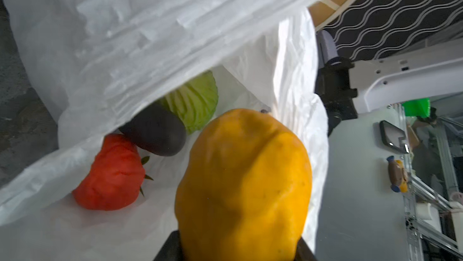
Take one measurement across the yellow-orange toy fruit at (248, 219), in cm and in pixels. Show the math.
Real size ~ 5.1 cm
Opposite edges: (175, 203), (302, 232)
Apparent size = sqrt((302 - 175)**2 + (232 - 203)**2) = 130 px
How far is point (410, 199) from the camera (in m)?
0.636
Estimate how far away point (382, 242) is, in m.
0.510
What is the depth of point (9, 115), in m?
0.225
